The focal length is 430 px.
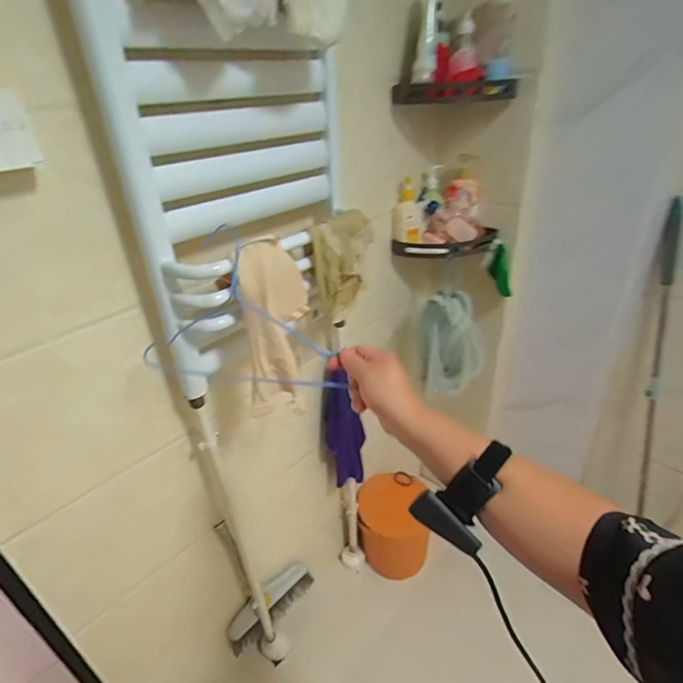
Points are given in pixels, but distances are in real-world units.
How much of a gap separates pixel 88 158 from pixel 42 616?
0.803 meters

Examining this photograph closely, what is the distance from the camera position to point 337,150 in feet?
2.931

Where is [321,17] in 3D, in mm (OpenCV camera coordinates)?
(-29, -459, 611)

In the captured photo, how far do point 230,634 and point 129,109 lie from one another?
4.339 feet

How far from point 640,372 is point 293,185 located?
3.881 ft

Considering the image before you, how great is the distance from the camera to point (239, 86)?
2.223 ft

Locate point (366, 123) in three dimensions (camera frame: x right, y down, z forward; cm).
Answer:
(6.8, -59.5, 118.0)

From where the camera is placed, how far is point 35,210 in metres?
0.604

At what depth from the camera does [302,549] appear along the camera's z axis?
1416mm

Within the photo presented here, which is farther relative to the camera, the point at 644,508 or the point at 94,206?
the point at 644,508

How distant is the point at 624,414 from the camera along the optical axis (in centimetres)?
145.6

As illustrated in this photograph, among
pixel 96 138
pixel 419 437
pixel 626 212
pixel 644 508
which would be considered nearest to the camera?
pixel 419 437

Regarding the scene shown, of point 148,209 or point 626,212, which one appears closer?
point 148,209

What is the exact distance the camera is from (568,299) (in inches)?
48.88

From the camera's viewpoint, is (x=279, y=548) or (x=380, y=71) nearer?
(x=380, y=71)

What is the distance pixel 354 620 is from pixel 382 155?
144.0 cm

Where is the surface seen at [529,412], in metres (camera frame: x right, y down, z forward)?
(0.676, 0.255, 1.553)

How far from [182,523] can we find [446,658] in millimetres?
919

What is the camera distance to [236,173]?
2.917 feet

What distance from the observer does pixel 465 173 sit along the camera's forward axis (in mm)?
1176

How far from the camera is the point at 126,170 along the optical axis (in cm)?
61.2

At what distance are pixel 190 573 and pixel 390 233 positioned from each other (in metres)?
1.069

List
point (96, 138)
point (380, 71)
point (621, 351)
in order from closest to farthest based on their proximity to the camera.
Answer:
1. point (96, 138)
2. point (380, 71)
3. point (621, 351)
